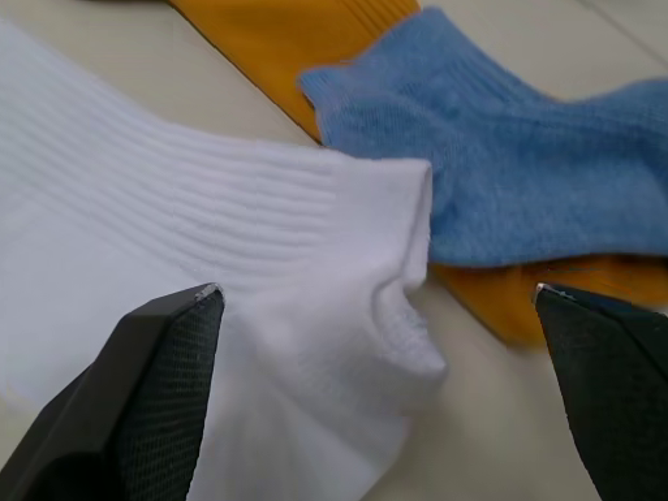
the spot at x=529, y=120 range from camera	14.4 cm
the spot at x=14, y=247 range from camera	12.9 cm
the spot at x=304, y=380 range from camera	10.8 cm
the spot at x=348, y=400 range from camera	10.8 cm
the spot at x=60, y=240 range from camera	13.1 cm
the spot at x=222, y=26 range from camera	16.7 cm
